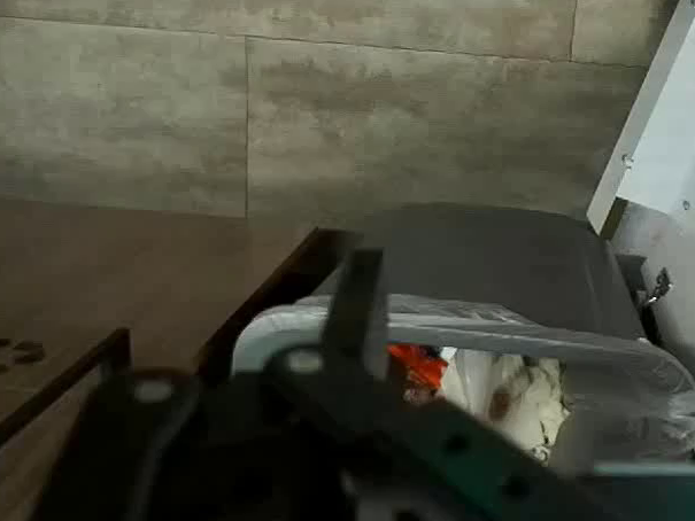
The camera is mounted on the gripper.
The distance from the camera to the bin at (504, 264) is 95 centimetres.
The distance from the camera to the point at (339, 218) is 125 centimetres.
The distance from the camera to the point at (324, 157) is 122 centimetres.
The distance from the camera to the point at (495, 129) is 114 centimetres.
The distance from the camera to the point at (582, 83) is 109 centimetres.
The distance from the camera to the point at (108, 196) is 133 centimetres.
